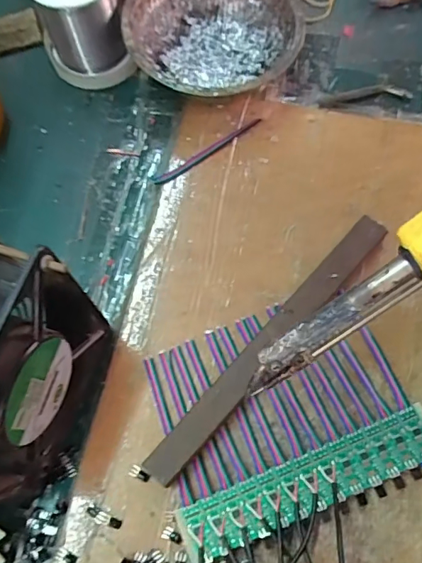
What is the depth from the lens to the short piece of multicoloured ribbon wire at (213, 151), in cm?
36.7
